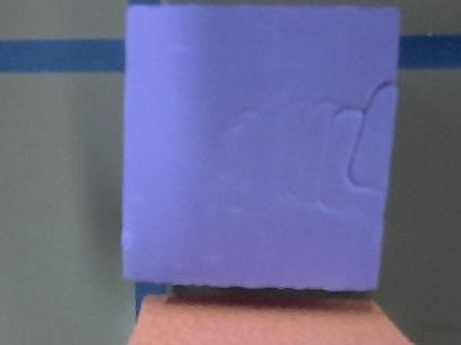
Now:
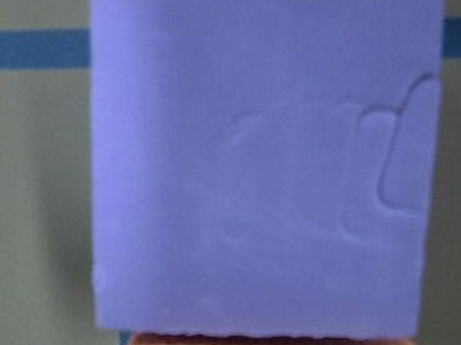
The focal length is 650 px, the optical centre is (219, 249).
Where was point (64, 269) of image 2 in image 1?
[89, 243]
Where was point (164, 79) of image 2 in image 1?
[182, 82]
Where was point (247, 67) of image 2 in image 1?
[247, 74]
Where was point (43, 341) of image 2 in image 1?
[70, 305]
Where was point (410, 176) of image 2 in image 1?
[373, 161]
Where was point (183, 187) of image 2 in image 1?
[196, 167]
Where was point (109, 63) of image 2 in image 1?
[139, 69]
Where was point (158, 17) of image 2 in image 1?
[179, 34]
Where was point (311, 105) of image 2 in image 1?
[297, 105]
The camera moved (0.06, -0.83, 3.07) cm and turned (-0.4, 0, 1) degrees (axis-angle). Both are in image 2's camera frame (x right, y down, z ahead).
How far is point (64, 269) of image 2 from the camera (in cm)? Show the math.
In image 1: (89, 243)
Lens distortion: small
Without the rotation = (89, 243) rotated by (0.4, 0, -1) degrees = (89, 241)
Disparity in y = 241 - 269 = -28 px
Pixels from centre = 241 - 249 = -8 px
Depth = (focal length * move down - pixels from centre * move ahead) / disparity = (650 * (-0.83) - (-8) * 3.07) / (-28) = (-539.5 - (-24.56)) / (-28) = -514.94 / (-28) = 18.4 cm
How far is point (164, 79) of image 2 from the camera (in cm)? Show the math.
In image 1: (182, 82)
Lens distortion: small
Without the rotation = (182, 82) rotated by (0.4, 0, -1) degrees = (179, 78)
Disparity in x = 179 - 164 = 15 px
Pixels from centre = 179 - 219 = -40 px
Depth = (focal length * move right - pixels from centre * move ahead) / disparity = (650 * 0.06 - (-40) * 3.07) / 15 = (39 - (-122.8)) / 15 = 161.8 / 15 = 10.8 cm
